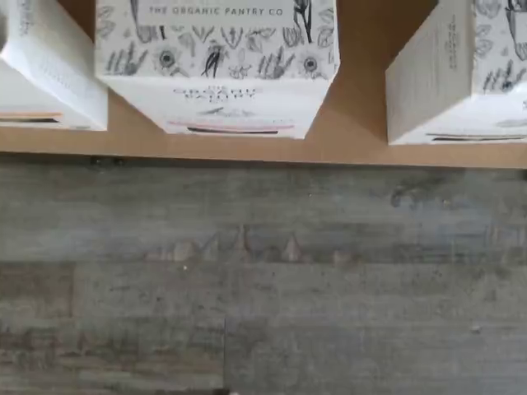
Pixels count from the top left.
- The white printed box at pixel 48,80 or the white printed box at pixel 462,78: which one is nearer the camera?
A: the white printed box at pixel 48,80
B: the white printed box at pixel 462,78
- B
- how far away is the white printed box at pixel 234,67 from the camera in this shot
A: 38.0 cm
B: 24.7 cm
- B
